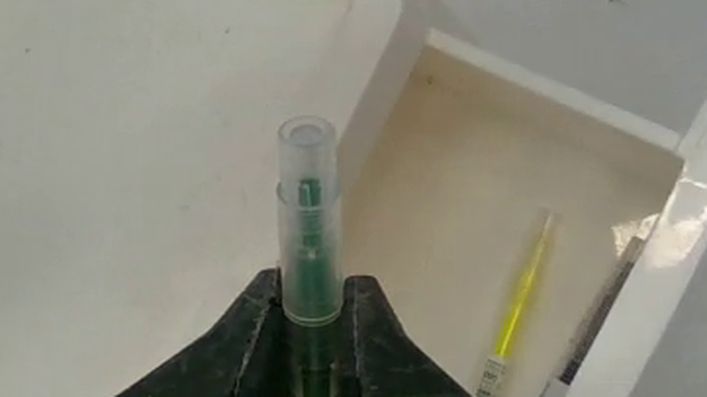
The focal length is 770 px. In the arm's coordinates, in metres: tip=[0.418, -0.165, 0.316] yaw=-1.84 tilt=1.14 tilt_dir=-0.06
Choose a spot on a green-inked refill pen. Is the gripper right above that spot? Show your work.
Green-inked refill pen: at (312, 280)
Where the gripper would land: (493, 325)
Offset right in the image ~ 0.011 m (measured parallel to the ground, though from here the point appears left of the landing spot)
Offset up in the image ~ -0.001 m
Image right, in the arm's axes = (cos(yaw), sin(yaw)) = (cos(-1.84), sin(-1.84)) = (-0.266, -0.964)
Image up, in the arm's axes = (-sin(yaw), cos(yaw)) = (0.964, -0.266)
Move = offset right * image right + offset up * image up = 0.011 * (-0.266, -0.964) + (-0.001) * (0.964, -0.266) = (-0.004, -0.010) m
New position = tip + move = (0.418, -0.165) + (-0.004, -0.010) = (0.414, -0.175) m
Length of the move = sqrt((-0.004)**2 + (-0.010)**2) = 0.011 m
Lined up (within 0.02 m)? 0.011 < 0.02, so yes
